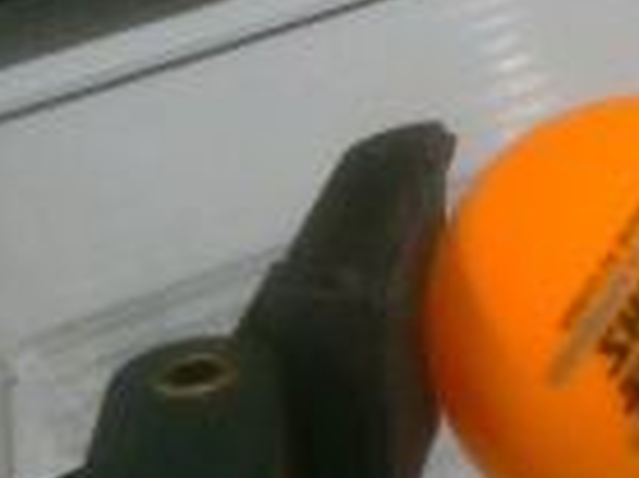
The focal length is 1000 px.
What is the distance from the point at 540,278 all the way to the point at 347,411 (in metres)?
0.017

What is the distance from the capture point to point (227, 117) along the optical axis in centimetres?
24.7

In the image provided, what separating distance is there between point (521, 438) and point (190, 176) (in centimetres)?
19.3

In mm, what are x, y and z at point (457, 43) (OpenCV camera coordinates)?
(34, -49, 247)

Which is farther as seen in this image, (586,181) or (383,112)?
(383,112)

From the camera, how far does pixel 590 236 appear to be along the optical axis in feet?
0.242

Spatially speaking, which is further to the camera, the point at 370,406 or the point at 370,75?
the point at 370,75

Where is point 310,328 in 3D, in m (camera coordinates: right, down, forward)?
(0.000, 0.006, 0.071)

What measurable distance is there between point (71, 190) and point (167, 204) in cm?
2.3

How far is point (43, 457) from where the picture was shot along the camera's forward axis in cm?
26.3

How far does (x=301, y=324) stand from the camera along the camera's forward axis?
0.071m

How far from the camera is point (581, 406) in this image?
0.235ft

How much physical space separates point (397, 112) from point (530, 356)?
0.628ft

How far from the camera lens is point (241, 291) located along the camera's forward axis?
279 millimetres

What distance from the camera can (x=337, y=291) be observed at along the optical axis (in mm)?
70

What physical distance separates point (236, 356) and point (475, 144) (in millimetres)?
216

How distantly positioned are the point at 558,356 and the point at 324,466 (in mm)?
18

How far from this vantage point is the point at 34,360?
0.282m

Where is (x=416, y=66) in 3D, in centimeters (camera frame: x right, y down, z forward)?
(2.4, -4.3, 25.0)

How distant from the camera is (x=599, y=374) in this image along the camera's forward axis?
2.81 inches
